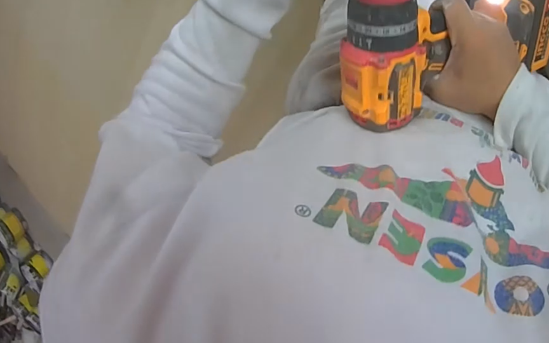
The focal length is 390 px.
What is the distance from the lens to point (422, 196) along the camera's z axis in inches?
10.06

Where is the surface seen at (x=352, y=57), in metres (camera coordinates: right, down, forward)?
(0.056, -0.083, 0.273)

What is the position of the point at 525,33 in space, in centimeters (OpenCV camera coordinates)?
(24.2, -13.1, 30.7)

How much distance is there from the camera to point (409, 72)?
0.27 m

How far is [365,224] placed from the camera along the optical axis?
22.7 cm

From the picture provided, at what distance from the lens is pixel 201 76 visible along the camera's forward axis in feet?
1.02

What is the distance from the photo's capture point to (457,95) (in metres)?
0.30

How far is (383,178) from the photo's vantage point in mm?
258

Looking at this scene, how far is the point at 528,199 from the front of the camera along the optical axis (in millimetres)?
279

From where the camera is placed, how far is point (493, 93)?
28.5 cm

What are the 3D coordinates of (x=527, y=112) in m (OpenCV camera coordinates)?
(0.210, -0.044, 0.276)

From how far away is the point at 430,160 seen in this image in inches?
10.78
